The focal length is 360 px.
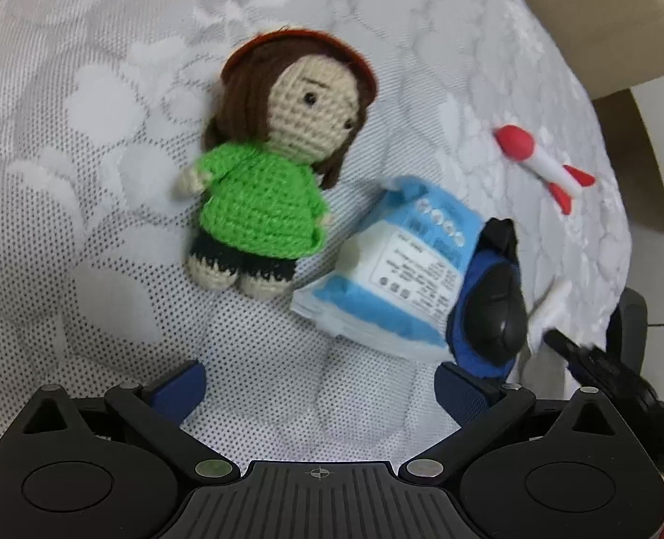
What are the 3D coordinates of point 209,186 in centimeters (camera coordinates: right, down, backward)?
(-5.2, -3.5, -14.4)

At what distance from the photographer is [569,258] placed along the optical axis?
38.4cm

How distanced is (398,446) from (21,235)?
0.813ft

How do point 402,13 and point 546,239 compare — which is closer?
point 402,13

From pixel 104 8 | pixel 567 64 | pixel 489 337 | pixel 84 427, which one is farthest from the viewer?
pixel 567 64

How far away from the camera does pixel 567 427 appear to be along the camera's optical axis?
6.6 centimetres

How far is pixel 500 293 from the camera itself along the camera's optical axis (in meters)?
0.249

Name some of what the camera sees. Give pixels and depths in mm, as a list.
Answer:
- crochet doll [266,177]: 147 mm
- blue-white plush [395,273]: 169 mm

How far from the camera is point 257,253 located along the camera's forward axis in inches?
5.87

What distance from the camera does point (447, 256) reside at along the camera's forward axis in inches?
7.19

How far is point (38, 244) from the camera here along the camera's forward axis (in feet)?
0.386

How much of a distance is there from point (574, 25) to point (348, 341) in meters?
0.789

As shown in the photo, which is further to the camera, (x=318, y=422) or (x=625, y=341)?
(x=625, y=341)

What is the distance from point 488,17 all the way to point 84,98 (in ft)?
1.555

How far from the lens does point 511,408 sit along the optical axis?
0.269 ft

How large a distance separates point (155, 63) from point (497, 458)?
0.214 meters

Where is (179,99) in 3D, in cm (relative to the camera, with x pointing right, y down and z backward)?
(-7.7, -8.8, -15.7)

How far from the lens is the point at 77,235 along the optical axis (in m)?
0.130
